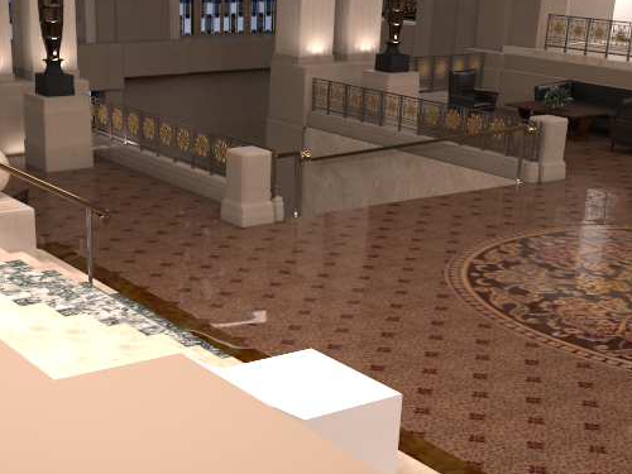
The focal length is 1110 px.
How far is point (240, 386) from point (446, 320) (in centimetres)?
429

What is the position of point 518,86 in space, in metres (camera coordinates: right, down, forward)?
(3.71, -2.71, 21.50)

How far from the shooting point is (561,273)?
11.4 metres

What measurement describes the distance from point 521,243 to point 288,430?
7684mm

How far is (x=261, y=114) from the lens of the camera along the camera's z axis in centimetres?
2756

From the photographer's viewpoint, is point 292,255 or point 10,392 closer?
point 10,392

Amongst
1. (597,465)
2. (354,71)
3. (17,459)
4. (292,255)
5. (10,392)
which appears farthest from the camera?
(354,71)

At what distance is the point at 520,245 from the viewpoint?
12.3 m

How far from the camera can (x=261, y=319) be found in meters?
9.63

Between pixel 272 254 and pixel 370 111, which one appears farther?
pixel 370 111

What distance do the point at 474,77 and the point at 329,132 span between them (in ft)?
10.6

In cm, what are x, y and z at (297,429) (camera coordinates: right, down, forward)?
(-8, 90, 519)

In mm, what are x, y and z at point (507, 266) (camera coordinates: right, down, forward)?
(1940, 310, 11561)

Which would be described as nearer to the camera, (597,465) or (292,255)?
(597,465)

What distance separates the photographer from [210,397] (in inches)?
217

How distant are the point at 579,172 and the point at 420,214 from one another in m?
3.72

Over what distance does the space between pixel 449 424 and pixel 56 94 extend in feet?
30.0

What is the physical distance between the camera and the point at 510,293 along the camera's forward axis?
10.7 metres

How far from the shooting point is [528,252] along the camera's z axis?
1210 cm

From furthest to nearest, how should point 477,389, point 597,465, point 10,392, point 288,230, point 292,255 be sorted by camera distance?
point 288,230 > point 292,255 > point 477,389 > point 597,465 > point 10,392

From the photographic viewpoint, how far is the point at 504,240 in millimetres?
12519

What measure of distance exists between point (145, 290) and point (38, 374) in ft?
15.1

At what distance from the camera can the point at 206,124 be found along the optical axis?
26.7 m
